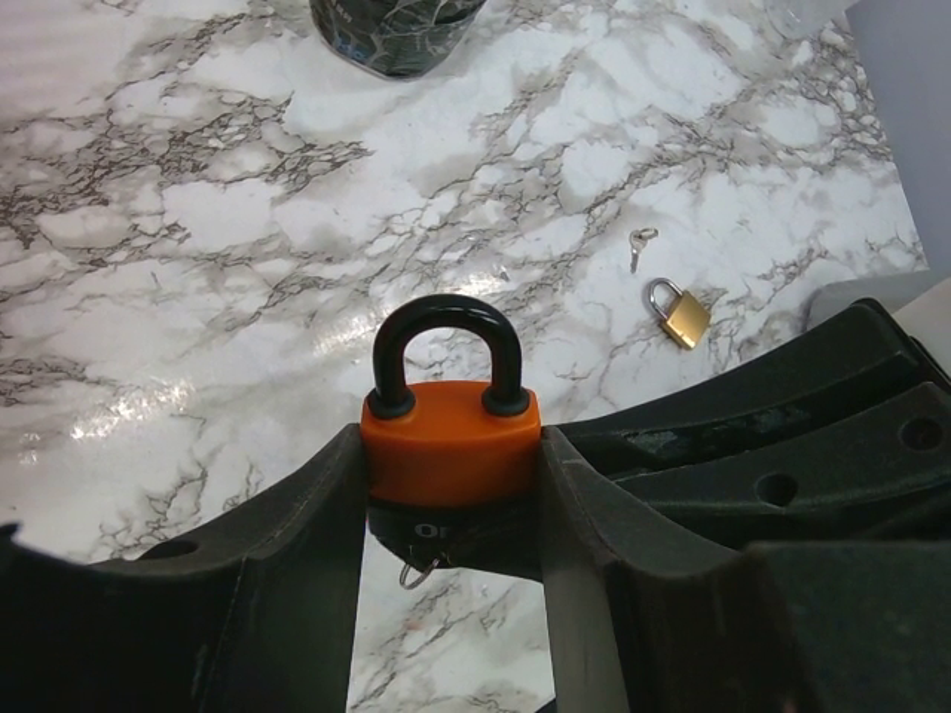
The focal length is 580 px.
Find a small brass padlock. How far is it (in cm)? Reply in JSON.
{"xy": [685, 318], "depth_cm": 45.0}
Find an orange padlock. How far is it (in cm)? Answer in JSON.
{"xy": [450, 444], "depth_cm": 13.0}
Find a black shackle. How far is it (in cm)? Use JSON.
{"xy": [421, 315], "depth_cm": 11.8}
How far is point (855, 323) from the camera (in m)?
0.15
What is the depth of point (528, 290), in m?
0.41
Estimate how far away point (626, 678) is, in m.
0.06
